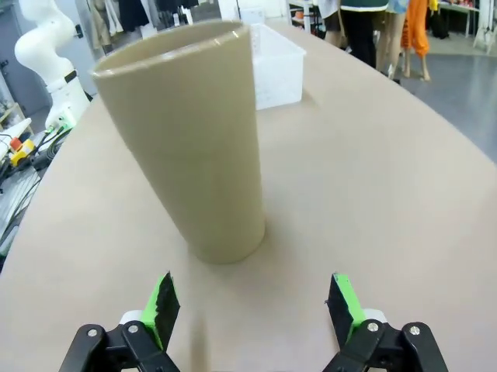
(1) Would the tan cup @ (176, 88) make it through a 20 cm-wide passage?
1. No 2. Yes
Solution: 2
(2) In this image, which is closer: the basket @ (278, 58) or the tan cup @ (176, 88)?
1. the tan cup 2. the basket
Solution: 1
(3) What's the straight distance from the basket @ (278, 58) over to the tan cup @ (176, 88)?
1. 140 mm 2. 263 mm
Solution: 2
